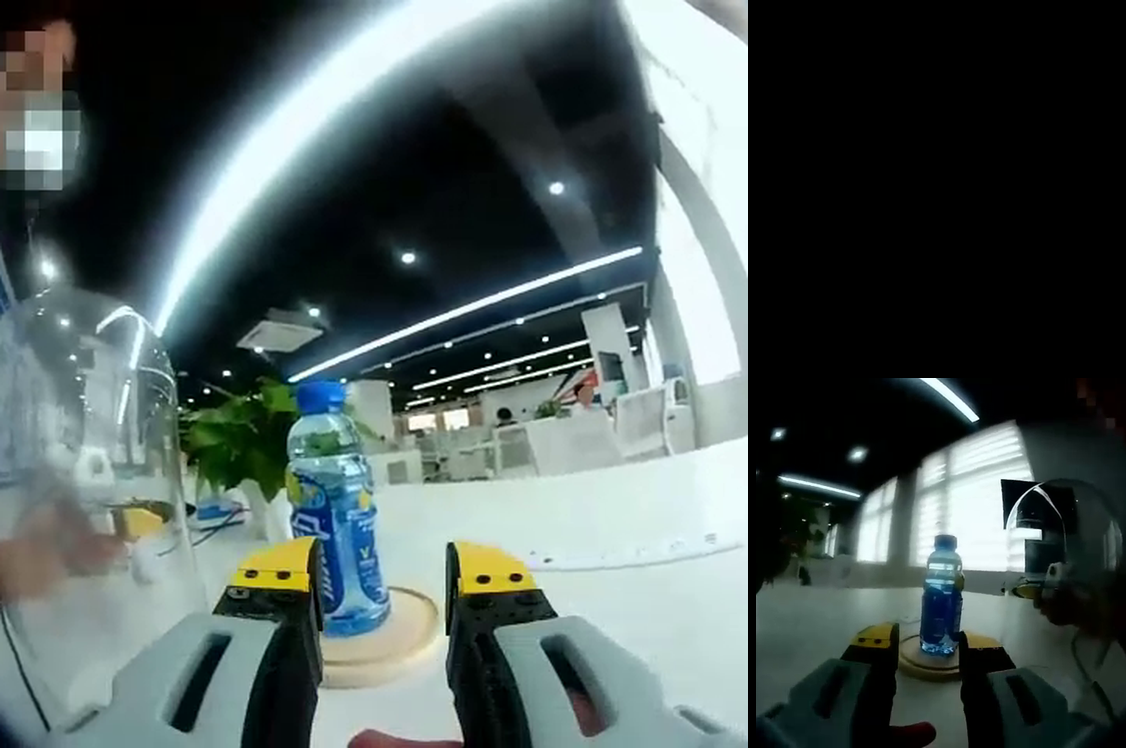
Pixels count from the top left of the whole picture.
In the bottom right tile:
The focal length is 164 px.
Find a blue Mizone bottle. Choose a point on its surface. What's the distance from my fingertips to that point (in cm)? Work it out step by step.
Where the fingertips would meet: pixel (930, 620), depth ≈ 12.4 cm
Blue Mizone bottle: pixel (940, 601), depth ≈ 25.2 cm
Ahead = object depth - fingertip depth = 25.2 - 12.4 = 12.8 cm
Right of the fingertips ≈ 1.3 cm
Down from the fingertips ≈ 2.0 cm
Total distance = sqrt(ahead^2 + right^2 + down^2) = sqrt(12.8^2 + 1.3^2 + 2.0^2) = 13.0 cm
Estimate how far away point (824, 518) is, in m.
4.201
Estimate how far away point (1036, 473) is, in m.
1.233
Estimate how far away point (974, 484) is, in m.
1.791
